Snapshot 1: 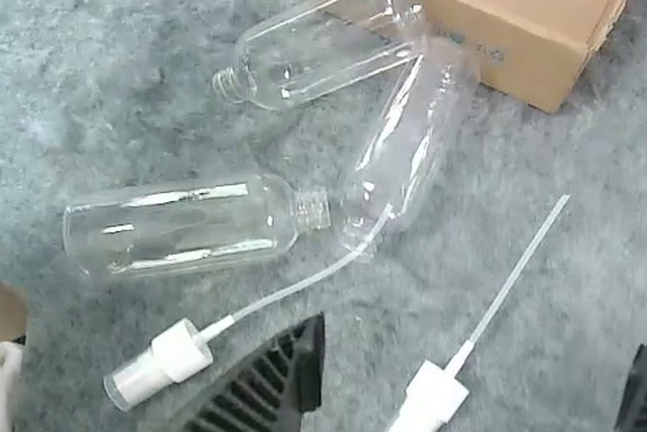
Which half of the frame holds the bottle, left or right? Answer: left
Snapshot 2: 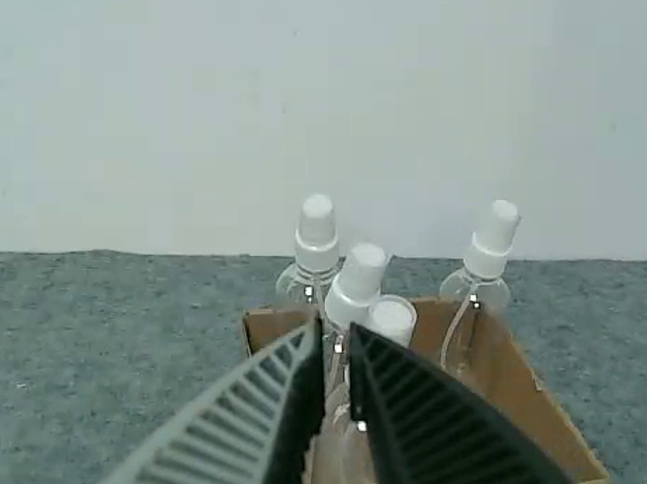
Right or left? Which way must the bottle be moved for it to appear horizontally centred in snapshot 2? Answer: left
